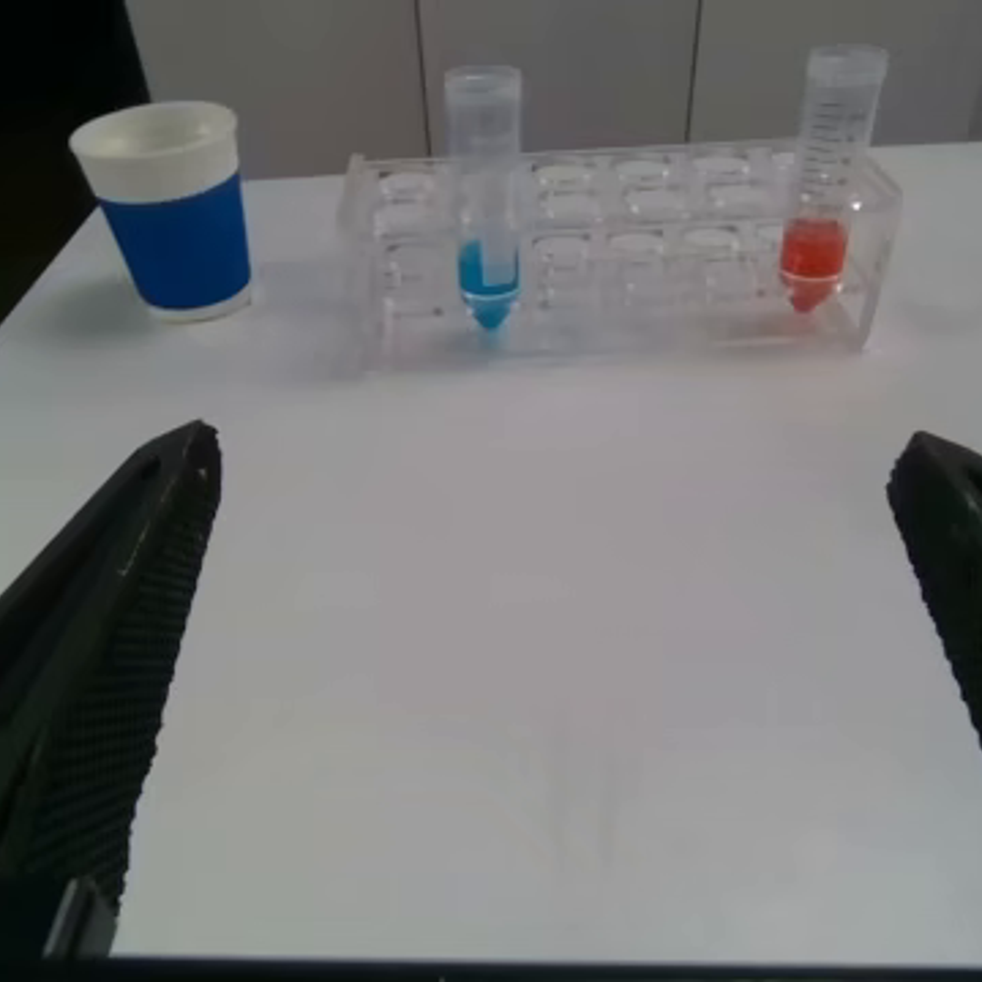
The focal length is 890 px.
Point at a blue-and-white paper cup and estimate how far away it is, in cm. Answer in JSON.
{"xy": [145, 181], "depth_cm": 40.3}
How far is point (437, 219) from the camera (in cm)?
38.8
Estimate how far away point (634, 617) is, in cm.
29.4
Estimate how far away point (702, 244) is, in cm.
39.0
